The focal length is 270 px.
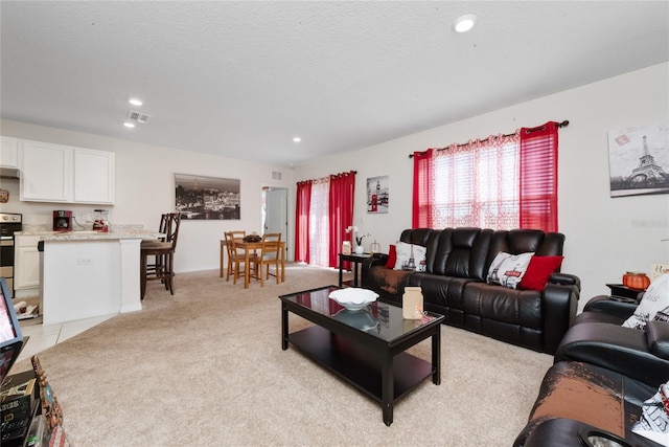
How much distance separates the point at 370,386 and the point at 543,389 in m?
0.82

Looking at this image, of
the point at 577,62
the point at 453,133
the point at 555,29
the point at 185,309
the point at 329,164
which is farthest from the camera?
the point at 329,164

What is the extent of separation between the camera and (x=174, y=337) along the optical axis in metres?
2.42

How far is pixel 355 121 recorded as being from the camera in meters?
3.85

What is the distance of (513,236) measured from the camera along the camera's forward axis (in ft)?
9.48

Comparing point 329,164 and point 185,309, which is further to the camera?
point 329,164

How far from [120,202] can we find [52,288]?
7.88 ft

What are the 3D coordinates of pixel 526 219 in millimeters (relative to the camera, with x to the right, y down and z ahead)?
(2235, -49, 3133)

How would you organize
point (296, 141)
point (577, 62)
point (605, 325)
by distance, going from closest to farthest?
point (605, 325), point (577, 62), point (296, 141)

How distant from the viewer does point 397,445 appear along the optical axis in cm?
126

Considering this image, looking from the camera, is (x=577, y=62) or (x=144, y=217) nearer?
(x=577, y=62)

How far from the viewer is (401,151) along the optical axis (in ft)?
14.7

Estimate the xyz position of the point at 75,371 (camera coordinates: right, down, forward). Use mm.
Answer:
(-1800, 1026, 1871)

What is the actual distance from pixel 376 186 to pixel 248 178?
3110mm

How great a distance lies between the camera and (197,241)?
5.54m

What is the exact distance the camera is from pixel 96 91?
9.73 ft

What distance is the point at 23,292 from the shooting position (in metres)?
3.62

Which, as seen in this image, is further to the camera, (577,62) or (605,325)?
(577,62)

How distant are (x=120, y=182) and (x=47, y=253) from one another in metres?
2.40

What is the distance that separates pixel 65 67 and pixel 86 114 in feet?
4.59

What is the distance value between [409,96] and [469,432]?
9.95 ft

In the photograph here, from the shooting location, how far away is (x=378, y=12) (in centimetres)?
182

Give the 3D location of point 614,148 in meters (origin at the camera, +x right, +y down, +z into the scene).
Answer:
(2.71, -0.73, 2.61)
